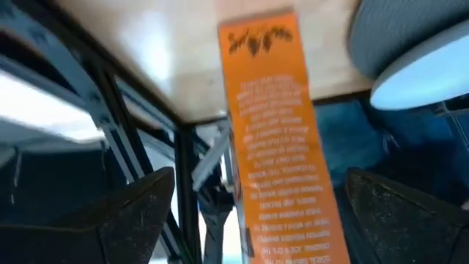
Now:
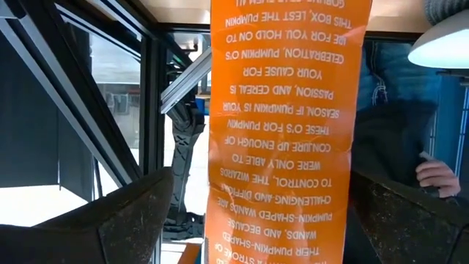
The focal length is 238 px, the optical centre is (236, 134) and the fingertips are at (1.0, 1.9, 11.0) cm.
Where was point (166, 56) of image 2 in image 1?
[193, 146]
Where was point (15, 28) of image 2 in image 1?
[115, 138]
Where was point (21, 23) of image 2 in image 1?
[118, 134]
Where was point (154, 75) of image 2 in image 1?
[185, 161]
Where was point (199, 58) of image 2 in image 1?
[216, 141]
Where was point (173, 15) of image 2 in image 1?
[195, 115]
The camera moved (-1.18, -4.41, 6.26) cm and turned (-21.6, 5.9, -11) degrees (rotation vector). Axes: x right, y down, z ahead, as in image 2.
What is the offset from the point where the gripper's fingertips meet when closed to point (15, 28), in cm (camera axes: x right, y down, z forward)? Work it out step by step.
In image 1: (115, 138)
Lens distortion: small
Corrected for the turn = (115, 138) rotated by (21.6, -5.9, 11) degrees = (80, 11)
Parallax in x = 80 − 15 = 65 px
Pixels from centre = 80 − 236 = -156 px
Depth = (focal length × move right − pixels from centre × move ahead) ÷ parallax = (238 × (-1.18) − (-156) × 6.26) ÷ 65 = (-280.84 − (-976.56)) ÷ 65 = 695.72 ÷ 65 = 10.7 cm
Right of the camera = (x − centre x) × depth ÷ focal length = (15 − 236) × 10.7 ÷ 238 = -9.9 cm
Down from the camera = (y − centre y) × depth ÷ focal length = (28 − 134) × 10.7 ÷ 238 = -4.8 cm
From the fingertips = (right, down, depth) − fingertips = (-9.9, -4.8, 10.7) − (1.0, 1.9, 11.0) = (-10.9, -6.7, -0.3) cm
Between the fingers? no
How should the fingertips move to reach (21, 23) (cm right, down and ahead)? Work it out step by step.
In image 1: (118, 134)
Lens distortion: small
Corrected for the turn = (118, 134) rotated by (21.6, -5.9, 11) degrees = (84, 7)
Parallax in x = 84 − 21 = 63 px
Pixels from centre = 84 − 236 = -152 px
Depth = (focal length × move right − pixels from centre × move ahead) ÷ parallax = (238 × (-1.18) − (-152) × 6.26) ÷ 63 = (-280.84 − (-951.52)) ÷ 63 = 670.68 ÷ 63 = 10.6 cm
Right of the camera = (x − centre x) × depth ÷ focal length = (21 − 236) × 10.6 ÷ 238 = -9.6 cm
Down from the camera = (y − centre y) × depth ÷ focal length = (23 − 134) × 10.6 ÷ 238 = -4.9 cm
From the fingertips = (right, down, depth) − fingertips = (-9.6, -4.9, 10.6) − (1.0, 1.9, 11.0) = (-10.6, -6.8, -0.4) cm
Between the fingers? no
